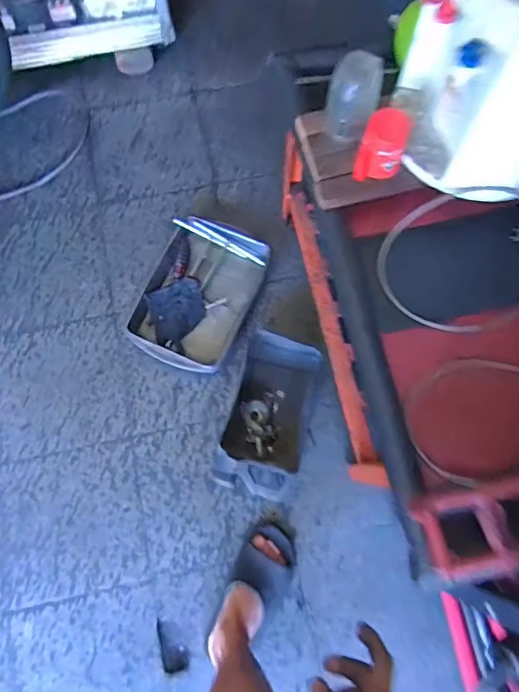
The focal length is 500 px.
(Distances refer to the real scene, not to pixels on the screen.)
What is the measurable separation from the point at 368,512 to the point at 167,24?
1.286 metres

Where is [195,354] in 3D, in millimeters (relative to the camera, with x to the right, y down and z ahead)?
(-149, 20, 1155)

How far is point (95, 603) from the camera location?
3.335 ft

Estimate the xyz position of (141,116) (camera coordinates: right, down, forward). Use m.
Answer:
(-0.319, -0.617, 1.344)

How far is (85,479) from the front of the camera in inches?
42.74

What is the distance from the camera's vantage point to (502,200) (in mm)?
817

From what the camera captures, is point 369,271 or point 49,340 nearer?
point 369,271

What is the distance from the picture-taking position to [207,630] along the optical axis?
3.296 ft

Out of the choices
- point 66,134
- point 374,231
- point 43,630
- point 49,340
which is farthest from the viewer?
point 66,134

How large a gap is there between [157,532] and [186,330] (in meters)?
0.444

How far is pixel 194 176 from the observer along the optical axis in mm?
1288

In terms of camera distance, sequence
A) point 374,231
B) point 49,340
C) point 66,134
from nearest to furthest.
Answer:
point 374,231, point 49,340, point 66,134

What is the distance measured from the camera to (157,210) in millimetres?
1270

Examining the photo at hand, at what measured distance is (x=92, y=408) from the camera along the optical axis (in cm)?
113.0

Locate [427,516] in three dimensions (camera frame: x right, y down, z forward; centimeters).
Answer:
(22.6, 22.9, 67.2)

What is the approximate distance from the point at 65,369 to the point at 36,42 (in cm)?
83.8

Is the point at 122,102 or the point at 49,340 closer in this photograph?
the point at 49,340

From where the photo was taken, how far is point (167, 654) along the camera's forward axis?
3.238ft

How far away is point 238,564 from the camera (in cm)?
103.1

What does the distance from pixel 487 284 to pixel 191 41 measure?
100.7 cm

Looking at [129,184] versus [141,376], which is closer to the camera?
[141,376]

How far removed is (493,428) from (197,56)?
3.951 feet

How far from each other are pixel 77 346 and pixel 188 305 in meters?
0.277
